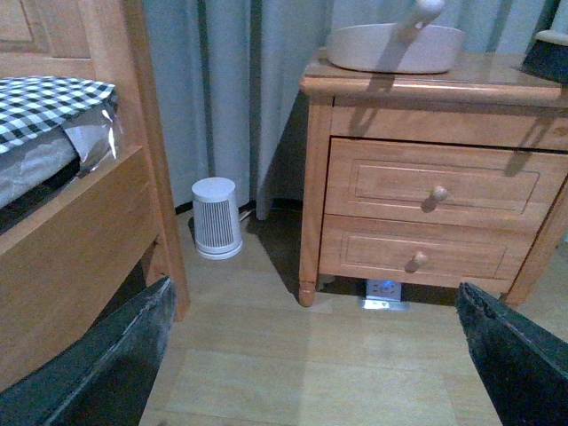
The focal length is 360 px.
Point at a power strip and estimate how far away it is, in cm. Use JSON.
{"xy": [383, 292], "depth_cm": 78.6}
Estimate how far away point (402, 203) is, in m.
0.626
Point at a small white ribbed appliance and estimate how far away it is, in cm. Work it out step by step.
Pixel: (216, 218)
Endpoints: (210, 178), (220, 259)
Apparent size = sqrt((220 - 210)^2 + (259 - 178)^2) = 82 px
True size ≈ 22.1 cm
Depth = focal length * true size / apparent size = 360 * 22.1 / 82 = 97.0 cm
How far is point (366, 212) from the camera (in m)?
0.645
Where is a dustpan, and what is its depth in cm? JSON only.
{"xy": [394, 46], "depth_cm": 52.2}
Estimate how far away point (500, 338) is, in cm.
8.2
